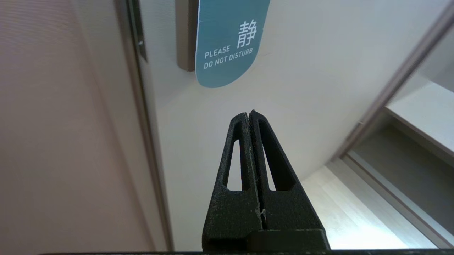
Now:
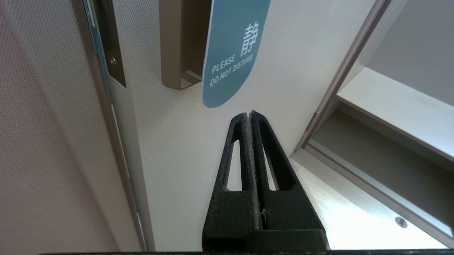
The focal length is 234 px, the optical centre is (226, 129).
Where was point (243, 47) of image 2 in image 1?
[239, 40]
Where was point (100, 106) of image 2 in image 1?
[129, 77]
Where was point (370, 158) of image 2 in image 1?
[420, 183]
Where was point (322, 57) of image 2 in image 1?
[364, 63]
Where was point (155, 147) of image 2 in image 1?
[171, 118]
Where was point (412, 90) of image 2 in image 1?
out of view
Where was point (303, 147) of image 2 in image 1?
[341, 158]
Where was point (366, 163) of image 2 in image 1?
[414, 188]
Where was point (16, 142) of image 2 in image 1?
[71, 95]
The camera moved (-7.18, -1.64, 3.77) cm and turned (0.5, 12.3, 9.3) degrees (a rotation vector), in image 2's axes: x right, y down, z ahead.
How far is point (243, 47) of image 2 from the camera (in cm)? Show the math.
Match in image 1: (239, 40)
Lens distortion: small
Corrected for the turn = (239, 40) rotated by (-0.5, -12.3, -9.3) degrees = (174, 44)
Shift in x = 174 − 243 = -69 px
Pixels from centre = 174 − 226 = -52 px
Depth = (focal length × move right − pixels from centre × move ahead) ÷ shift = (234 × (-7.18) − (-52) × 3.77) ÷ (-69) = (-1680.12 − (-196.04)) ÷ (-69) = -1484.08 ÷ (-69) = 21.5 cm
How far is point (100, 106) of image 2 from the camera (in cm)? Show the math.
Match in image 1: (129, 77)
Lens distortion: small
Corrected for the turn = (129, 77) rotated by (-0.5, -12.3, -9.3) degrees = (55, 95)
Shift in x = 55 − 100 = -45 px
Pixels from centre = 55 − 226 = -171 px
Depth = (focal length × move right − pixels from centre × move ahead) ÷ shift = (234 × (-7.18) − (-171) × 3.77) ÷ (-45) = (-1680.12 − (-644.67)) ÷ (-45) = -1035.45 ÷ (-45) = 23.0 cm
